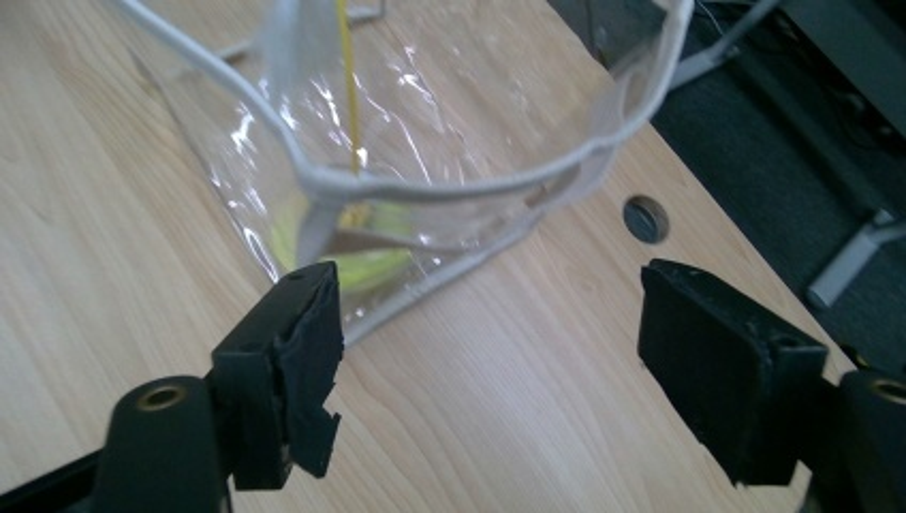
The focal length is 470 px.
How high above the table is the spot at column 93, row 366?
around 0 mm
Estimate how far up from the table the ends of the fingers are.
around 224 mm
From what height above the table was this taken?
around 326 mm
